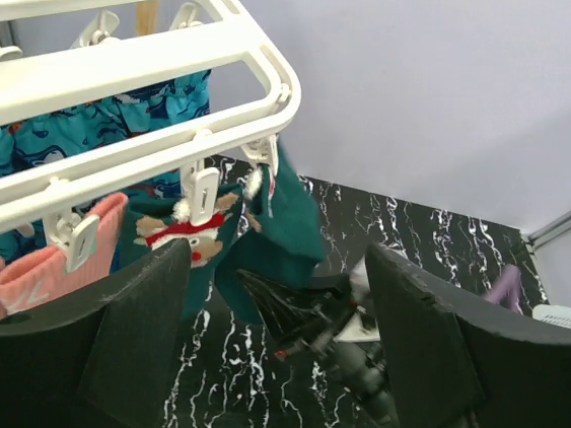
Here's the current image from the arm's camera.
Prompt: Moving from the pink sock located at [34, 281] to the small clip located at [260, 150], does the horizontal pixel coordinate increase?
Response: yes

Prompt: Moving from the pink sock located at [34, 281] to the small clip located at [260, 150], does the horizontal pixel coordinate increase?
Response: yes

